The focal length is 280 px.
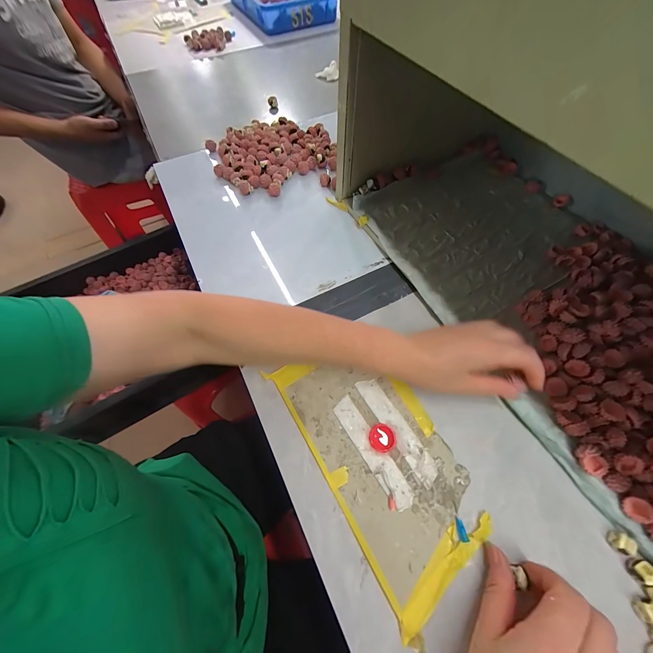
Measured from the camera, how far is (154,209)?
1.407 m

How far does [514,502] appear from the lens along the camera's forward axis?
269mm

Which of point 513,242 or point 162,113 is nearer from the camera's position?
point 513,242

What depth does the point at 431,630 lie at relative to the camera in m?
0.228

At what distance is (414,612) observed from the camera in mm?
229

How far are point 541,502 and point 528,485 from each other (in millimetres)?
17

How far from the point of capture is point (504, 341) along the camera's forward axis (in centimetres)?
25.8

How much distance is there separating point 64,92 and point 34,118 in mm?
153

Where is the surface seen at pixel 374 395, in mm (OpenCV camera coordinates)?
(54, 77, 314)

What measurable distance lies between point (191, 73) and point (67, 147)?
41.5 cm

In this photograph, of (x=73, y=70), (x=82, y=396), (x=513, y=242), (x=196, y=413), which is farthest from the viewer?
(x=73, y=70)

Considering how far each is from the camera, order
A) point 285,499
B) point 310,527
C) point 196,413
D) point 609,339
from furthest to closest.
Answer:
1. point 196,413
2. point 285,499
3. point 609,339
4. point 310,527

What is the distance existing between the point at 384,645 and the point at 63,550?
9.56 inches

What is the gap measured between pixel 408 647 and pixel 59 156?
4.299 ft

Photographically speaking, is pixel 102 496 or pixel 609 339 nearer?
pixel 102 496

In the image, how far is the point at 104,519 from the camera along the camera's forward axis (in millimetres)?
184

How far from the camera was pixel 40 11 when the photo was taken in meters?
0.715

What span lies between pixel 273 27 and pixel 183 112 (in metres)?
0.427

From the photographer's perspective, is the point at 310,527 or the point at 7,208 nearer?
the point at 310,527

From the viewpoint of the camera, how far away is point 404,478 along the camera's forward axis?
274 millimetres

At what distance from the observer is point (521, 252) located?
1.308ft

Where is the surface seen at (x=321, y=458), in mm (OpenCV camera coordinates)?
(-6, 134, 283)

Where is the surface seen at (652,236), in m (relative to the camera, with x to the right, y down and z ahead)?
(0.438, -0.121, 0.374)
